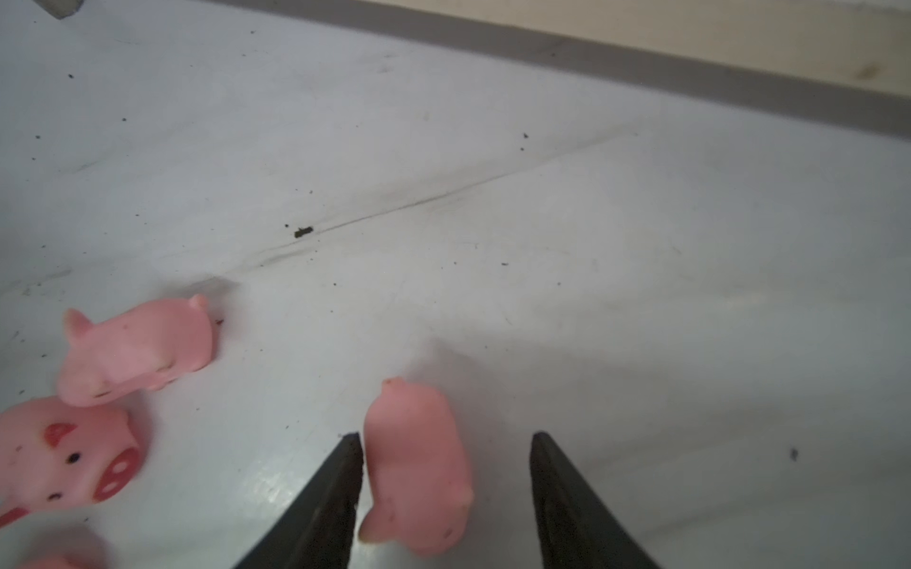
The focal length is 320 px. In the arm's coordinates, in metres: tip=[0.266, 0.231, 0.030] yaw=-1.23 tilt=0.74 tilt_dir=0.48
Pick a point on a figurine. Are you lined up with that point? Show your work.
Figurine: pixel (71, 453)
Going straight down, the gripper lands at: (440, 450)
Offset right in the picture: about -0.124 m
Offset up in the picture: about -0.004 m
Picture right, in the arm's axes = (cos(yaw), sin(yaw)) = (cos(-1.23), sin(-1.23)) = (0.334, -0.942)
Picture up, in the arm's axes = (-sin(yaw), cos(yaw)) = (0.942, 0.334)
Move = offset right * picture right + offset up * picture up = -0.124 * (0.334, -0.942) + (-0.004) * (0.942, 0.334) = (-0.045, 0.115) m
Target = tip + move = (0.266, 0.231) + (-0.045, 0.115) = (0.221, 0.346) m
Length of the move = sqrt((-0.045)^2 + 0.115^2) = 0.123 m
Lined up (within 0.02 m)? 0.123 >= 0.02, so no
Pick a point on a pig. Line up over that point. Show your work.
Pig: pixel (134, 352)
Going straight down, the gripper lands at: (440, 450)
Offset right in the picture: about -0.101 m
Offset up in the picture: about 0.026 m
Picture right, in the arm's axes = (cos(yaw), sin(yaw)) = (cos(-1.23), sin(-1.23)) = (0.334, -0.942)
Picture up, in the arm's axes = (-sin(yaw), cos(yaw)) = (0.942, 0.334)
Move = offset right * picture right + offset up * picture up = -0.101 * (0.334, -0.942) + 0.026 * (0.942, 0.334) = (-0.009, 0.104) m
Target = tip + move = (0.266, 0.231) + (-0.009, 0.104) = (0.257, 0.335) m
Length of the move = sqrt((-0.009)^2 + 0.104^2) = 0.104 m
Lined up before moving (within 0.02 m)? 0.104 >= 0.02, so no
